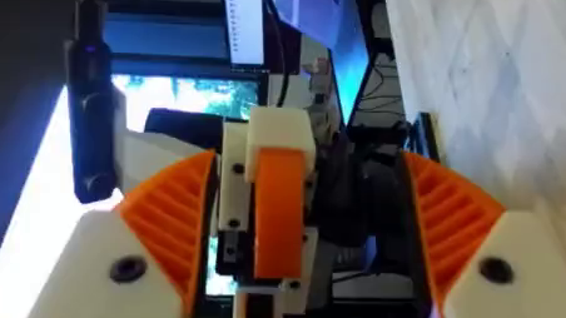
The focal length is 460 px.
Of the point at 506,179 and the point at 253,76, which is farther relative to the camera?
the point at 253,76

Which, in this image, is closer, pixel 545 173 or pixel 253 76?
pixel 545 173

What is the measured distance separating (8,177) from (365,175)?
3.034 m

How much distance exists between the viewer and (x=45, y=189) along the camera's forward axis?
2.912 metres

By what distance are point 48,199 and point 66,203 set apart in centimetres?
11.4

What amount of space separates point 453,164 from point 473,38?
112 mm

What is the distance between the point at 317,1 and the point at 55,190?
2.400 m

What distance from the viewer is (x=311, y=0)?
44.56 inches

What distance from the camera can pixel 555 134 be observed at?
25.7 cm

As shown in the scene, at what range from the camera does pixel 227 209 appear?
0.953 ft

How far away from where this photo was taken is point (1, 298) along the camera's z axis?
8.411 feet

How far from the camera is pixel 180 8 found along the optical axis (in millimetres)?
3704

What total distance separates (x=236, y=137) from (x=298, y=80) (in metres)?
2.908

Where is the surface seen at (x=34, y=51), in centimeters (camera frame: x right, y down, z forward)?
(-181.6, -78.7, 343.5)

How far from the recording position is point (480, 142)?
354 mm

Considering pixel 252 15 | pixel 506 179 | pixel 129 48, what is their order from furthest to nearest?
1. pixel 129 48
2. pixel 252 15
3. pixel 506 179

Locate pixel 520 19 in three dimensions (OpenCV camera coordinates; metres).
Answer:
(0.160, -0.094, 0.300)

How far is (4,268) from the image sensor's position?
104.22 inches

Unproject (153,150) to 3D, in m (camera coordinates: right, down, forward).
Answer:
(-0.092, -0.006, 0.332)

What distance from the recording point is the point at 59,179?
2958 millimetres

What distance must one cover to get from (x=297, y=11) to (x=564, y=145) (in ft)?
3.349

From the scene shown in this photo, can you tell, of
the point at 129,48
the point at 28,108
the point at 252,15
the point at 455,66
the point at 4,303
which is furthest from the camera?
the point at 129,48

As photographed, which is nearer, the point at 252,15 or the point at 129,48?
the point at 252,15
